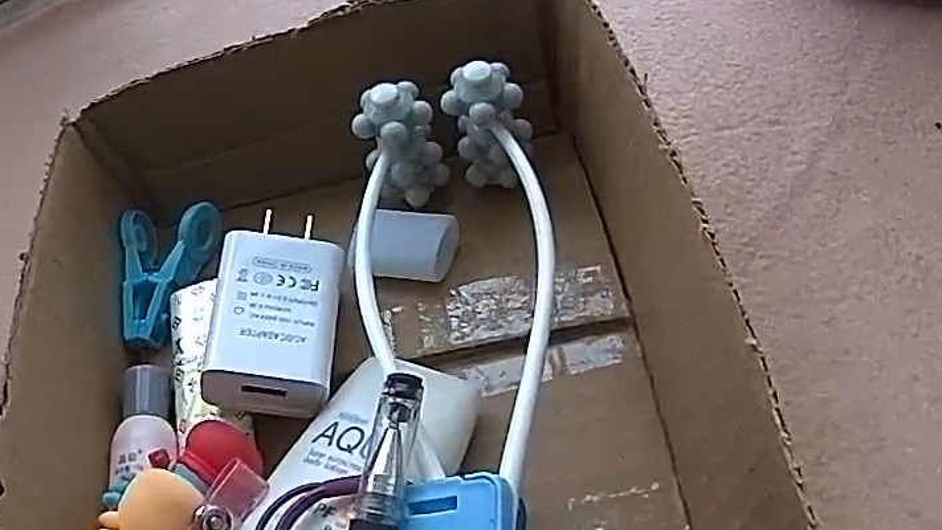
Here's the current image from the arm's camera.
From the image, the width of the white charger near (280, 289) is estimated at 3 centimeters.
